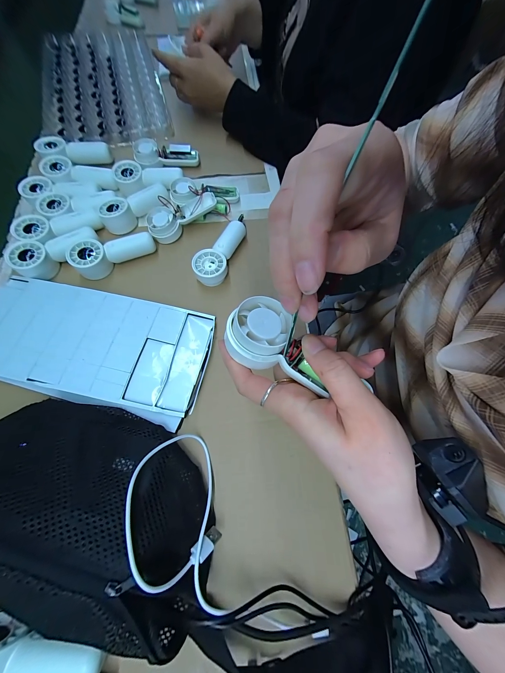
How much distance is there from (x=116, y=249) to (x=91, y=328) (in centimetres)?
11.7

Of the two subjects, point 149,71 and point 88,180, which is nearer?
point 88,180

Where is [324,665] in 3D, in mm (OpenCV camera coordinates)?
(60, 273, 191)

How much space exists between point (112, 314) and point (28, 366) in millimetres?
106

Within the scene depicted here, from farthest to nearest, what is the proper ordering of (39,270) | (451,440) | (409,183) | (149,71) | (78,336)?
(149,71), (39,270), (78,336), (409,183), (451,440)

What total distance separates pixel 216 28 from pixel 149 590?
814mm

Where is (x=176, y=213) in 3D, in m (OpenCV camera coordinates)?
(-0.116, -0.188, 0.351)

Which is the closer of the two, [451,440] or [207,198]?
[451,440]

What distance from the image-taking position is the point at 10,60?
0.82 m

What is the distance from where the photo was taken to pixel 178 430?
26.5 cm

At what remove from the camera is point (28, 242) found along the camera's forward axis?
31.5cm

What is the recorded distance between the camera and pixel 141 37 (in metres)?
0.56

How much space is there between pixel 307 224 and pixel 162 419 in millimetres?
255

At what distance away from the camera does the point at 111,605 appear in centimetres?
15.9

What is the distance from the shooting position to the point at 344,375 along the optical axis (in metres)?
0.13

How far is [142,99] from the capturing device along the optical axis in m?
0.46

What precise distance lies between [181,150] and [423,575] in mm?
573

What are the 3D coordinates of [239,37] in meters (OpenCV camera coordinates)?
(-0.027, -0.601, 0.462)

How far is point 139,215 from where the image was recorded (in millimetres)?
375

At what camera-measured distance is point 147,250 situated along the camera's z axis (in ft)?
1.12

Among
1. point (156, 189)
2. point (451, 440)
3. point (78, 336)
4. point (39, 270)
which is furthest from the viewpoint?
point (156, 189)

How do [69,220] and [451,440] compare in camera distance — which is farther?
[69,220]

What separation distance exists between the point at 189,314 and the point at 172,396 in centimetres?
10.6
